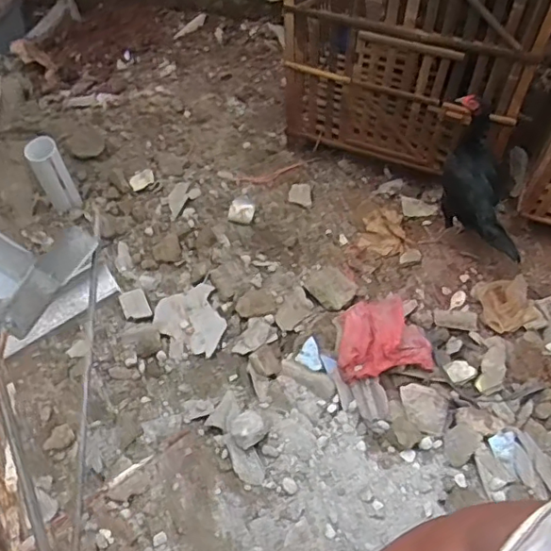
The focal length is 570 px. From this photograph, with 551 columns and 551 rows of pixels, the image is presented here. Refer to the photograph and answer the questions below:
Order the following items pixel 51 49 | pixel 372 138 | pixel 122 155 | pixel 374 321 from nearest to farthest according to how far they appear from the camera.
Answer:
1. pixel 374 321
2. pixel 372 138
3. pixel 122 155
4. pixel 51 49

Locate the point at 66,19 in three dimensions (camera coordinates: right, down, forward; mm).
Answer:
(-937, -1149, 2553)

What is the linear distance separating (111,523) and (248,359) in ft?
1.73

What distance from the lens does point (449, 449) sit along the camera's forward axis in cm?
144.4

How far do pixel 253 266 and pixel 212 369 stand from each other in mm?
370

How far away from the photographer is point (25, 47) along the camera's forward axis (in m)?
2.42

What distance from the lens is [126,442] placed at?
1.46 m

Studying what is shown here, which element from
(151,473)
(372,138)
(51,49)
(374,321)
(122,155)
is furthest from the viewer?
(51,49)

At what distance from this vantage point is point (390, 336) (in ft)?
5.05

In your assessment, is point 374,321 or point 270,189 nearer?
point 374,321

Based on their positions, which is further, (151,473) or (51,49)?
(51,49)

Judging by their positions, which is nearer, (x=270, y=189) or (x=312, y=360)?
(x=312, y=360)

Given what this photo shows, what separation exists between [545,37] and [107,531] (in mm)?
1593

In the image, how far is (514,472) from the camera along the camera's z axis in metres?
1.41

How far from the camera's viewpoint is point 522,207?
69.05 inches

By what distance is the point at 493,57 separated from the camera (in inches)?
59.22

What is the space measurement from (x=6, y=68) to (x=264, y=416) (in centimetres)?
187.0

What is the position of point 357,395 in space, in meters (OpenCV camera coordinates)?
(0.217, 0.321, 1.517)

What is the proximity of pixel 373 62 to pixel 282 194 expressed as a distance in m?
0.53

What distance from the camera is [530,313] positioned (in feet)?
5.36

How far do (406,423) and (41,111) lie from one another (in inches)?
67.38

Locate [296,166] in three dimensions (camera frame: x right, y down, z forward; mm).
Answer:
(75, -386, 2015)

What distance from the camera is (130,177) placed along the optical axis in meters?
1.98
